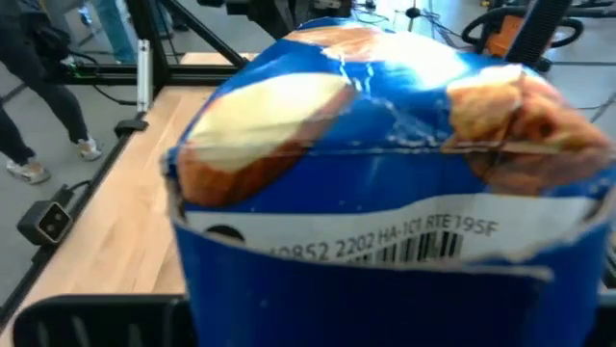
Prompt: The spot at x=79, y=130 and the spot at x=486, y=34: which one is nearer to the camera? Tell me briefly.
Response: The spot at x=79, y=130, it seems.

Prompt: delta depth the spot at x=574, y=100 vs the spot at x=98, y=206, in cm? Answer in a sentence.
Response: It's 190 cm farther away.

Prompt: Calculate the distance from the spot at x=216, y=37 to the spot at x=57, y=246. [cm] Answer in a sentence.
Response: My estimate is 48 cm.

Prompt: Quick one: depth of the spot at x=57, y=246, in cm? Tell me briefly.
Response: Somewhere near 41 cm.

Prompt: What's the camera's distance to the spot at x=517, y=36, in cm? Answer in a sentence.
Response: That's 138 cm.

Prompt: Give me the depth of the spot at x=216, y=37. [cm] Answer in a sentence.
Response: Its depth is about 65 cm.

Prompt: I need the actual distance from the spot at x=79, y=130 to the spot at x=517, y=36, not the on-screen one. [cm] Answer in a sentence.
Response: That's roughly 223 cm.

